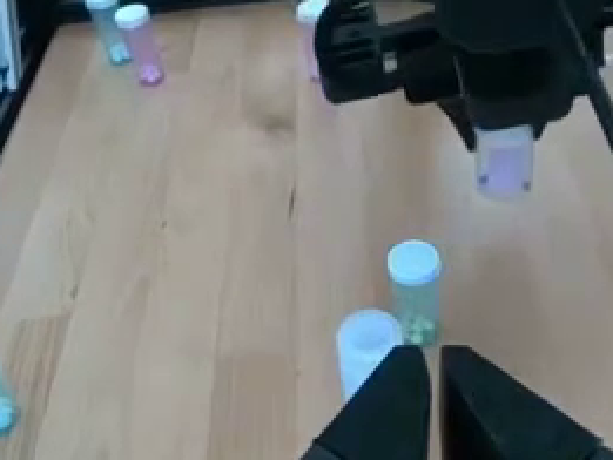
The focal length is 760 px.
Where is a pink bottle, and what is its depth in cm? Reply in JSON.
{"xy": [132, 17], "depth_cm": 63.6}
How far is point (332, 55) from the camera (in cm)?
38.1
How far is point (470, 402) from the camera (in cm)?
8.8
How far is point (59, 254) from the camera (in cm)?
51.4
